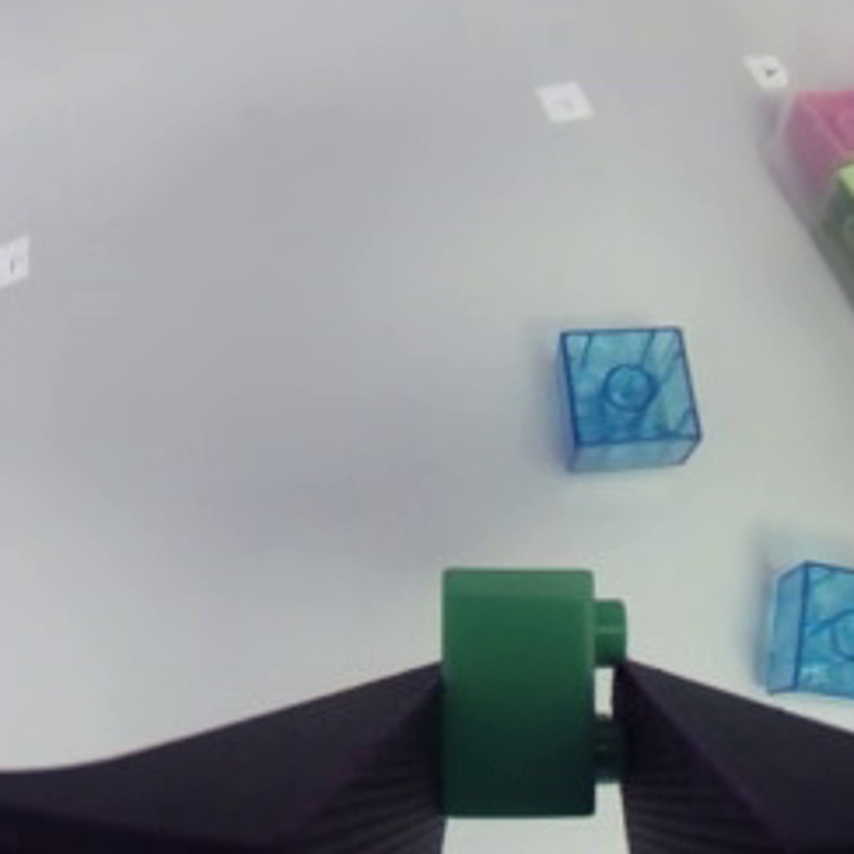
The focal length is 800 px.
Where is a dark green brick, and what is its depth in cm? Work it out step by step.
Position in the image: (512, 694)
Opposite edges: (532, 568), (532, 817)
Apparent size = 817 − 568 = 249 px
Physical size ≈ 3.3 cm
Depth = focal length × physical size / apparent size = 800 × 3.3 / 249 = 10.6 cm
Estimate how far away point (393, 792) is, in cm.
7.0
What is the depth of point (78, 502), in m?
0.195
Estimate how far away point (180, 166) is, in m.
0.235
